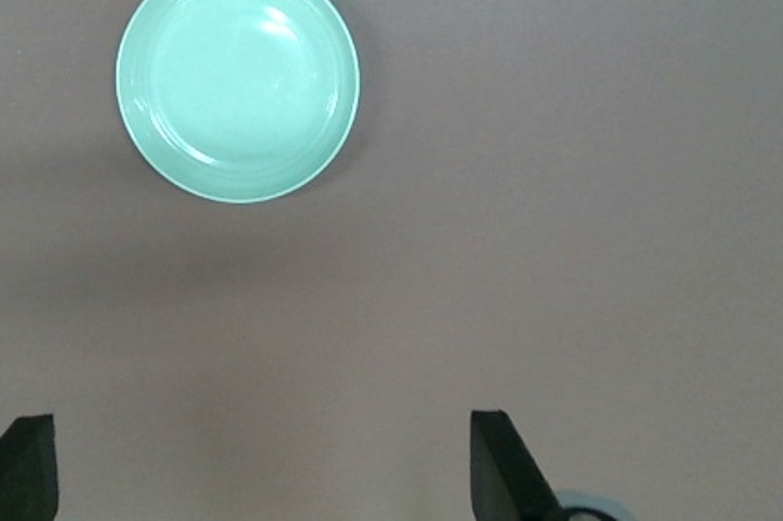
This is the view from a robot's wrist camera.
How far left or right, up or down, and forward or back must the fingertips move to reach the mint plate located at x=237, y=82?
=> Left 0.046 m / up 0.083 m / forward 0.439 m
